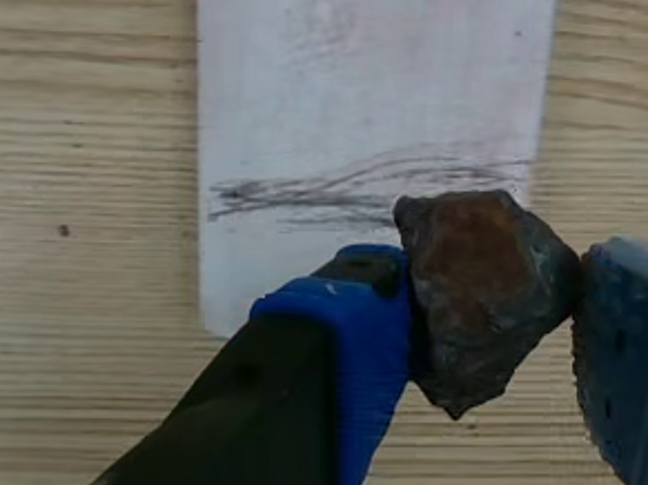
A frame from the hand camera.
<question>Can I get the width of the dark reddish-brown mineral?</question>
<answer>Measured across, the dark reddish-brown mineral comes to 0.024 m.</answer>
